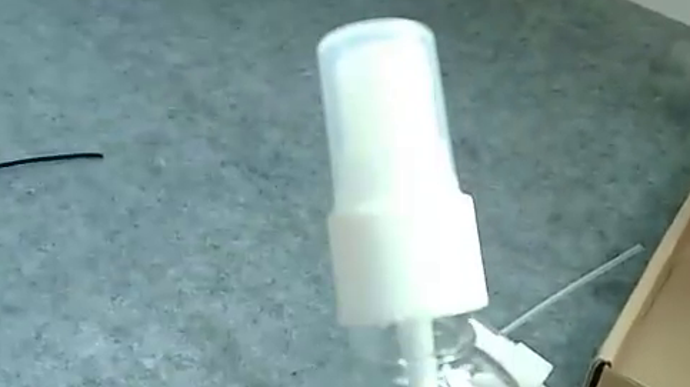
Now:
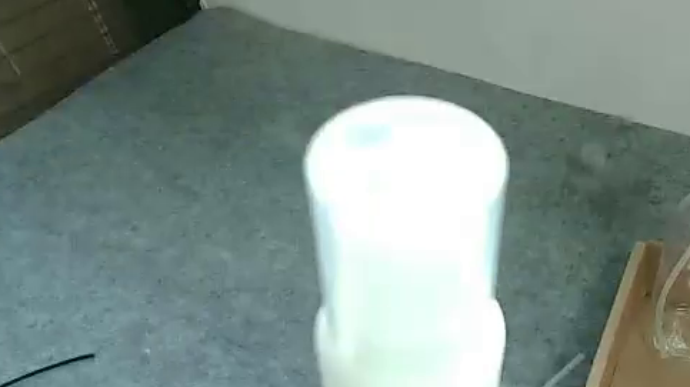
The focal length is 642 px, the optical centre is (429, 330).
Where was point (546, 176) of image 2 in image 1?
[625, 75]
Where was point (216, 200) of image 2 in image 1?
[262, 33]
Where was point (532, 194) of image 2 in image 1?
[607, 90]
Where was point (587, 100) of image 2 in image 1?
[682, 11]
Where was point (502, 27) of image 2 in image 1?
out of view
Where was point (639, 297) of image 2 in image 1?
out of view
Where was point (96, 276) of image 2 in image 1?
[118, 81]
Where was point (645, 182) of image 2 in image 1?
out of view
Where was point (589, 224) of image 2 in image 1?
[664, 130]
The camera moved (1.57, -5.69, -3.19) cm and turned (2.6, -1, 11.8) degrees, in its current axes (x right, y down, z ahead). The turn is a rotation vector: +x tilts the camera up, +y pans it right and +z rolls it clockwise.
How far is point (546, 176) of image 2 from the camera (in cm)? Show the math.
In image 1: (625, 75)
Lens distortion: small
Corrected for the turn = (625, 75) rotated by (-2.6, 1, -11.8) degrees = (581, 72)
Parallax in y = 72 - 176 = -104 px
Pixels from centre = 72 - 330 = -258 px
Depth = (focal length * move down - pixels from centre * move ahead) / parallax = (642 * (-5.69) - (-258) * (-3.19)) / (-104) = (-3652.98 - 823.02) / (-104) = -4476 / (-104) = 43.0 cm
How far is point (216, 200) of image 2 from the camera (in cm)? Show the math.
In image 1: (262, 33)
Lens distortion: small
Corrected for the turn = (262, 33) rotated by (-2.6, 1, -11.8) degrees = (224, 107)
Parallax in y = 107 - 200 = -93 px
Pixels from centre = 107 - 330 = -223 px
Depth = (focal length * move down - pixels from centre * move ahead) / parallax = (642 * (-5.69) - (-223) * (-3.19)) / (-93) = (-3652.98 - 711.37) / (-93) = -4364.35 / (-93) = 46.9 cm
